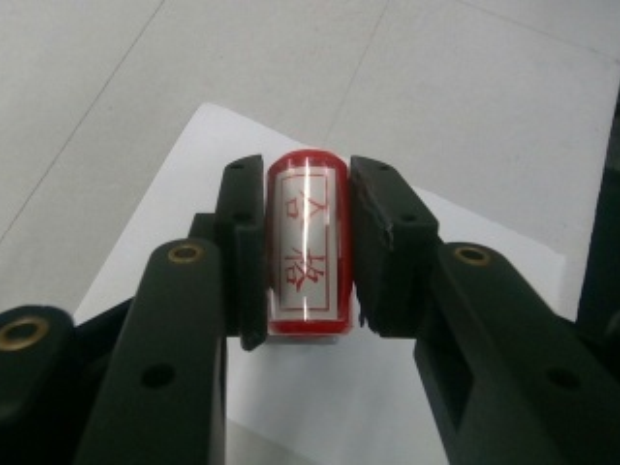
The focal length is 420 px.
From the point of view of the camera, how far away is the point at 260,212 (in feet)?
0.30

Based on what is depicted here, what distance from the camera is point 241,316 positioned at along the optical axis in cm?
8.9

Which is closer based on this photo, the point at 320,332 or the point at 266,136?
the point at 320,332

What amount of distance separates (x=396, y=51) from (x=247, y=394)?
0.15m

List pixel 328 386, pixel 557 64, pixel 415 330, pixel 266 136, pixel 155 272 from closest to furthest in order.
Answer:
pixel 155 272
pixel 415 330
pixel 328 386
pixel 266 136
pixel 557 64

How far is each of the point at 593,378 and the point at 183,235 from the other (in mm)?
126

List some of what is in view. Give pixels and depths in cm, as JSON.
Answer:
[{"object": "sheet", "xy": [186, 175], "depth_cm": 15.7}, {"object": "red cylindrical stamp", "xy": [307, 194], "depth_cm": 10.6}]

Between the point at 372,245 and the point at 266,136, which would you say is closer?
the point at 372,245

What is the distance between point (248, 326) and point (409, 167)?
106 millimetres

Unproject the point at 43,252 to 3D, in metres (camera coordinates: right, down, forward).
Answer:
(-0.095, 0.007, 0.142)

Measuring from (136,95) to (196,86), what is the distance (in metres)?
0.03

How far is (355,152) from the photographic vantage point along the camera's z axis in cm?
16.9

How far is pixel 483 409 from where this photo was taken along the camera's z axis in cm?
6.3

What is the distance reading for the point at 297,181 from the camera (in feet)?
0.35

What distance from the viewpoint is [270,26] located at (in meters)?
0.18

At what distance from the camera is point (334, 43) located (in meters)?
0.18

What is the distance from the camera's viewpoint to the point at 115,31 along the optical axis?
0.570 ft

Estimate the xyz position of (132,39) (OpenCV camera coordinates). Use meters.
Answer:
(-0.076, -0.082, 0.173)
